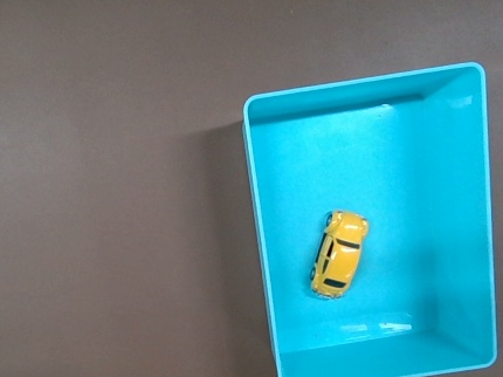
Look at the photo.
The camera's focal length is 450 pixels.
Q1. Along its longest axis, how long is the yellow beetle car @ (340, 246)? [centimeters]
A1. 10.8 centimeters

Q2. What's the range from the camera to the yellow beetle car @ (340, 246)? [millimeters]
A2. 535 millimeters

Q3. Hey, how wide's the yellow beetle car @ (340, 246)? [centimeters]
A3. 4.6 centimeters

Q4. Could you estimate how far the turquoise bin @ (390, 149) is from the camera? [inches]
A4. 21.7 inches

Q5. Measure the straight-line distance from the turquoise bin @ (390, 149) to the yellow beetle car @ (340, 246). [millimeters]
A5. 137 millimeters

